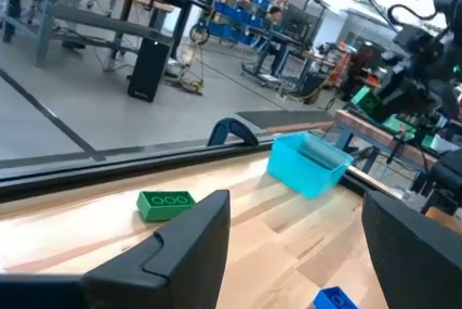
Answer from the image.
Question: Checking alignment with the green block at column 161, row 205: does the arm go left or right?
Answer: left

Question: Looking at the image, is the blue block at column 339, row 308 situated on the gripper's left or right?
Answer: right

Question: How far should I advance the hand so its fingertips are level with the green block at column 161, row 205? Measure in centimeters. No need to be exact.
Answer: 26 centimetres

Question: Work out whether, in its camera frame, the gripper shifts up or down to point straight at the blue block at column 339, row 308.
Answer: down

Question: Along the gripper's forward direction, how far do the fingertips have left to the blue block at column 339, row 308? Measure in centimeters. No need to be exact.
Answer: 19 centimetres

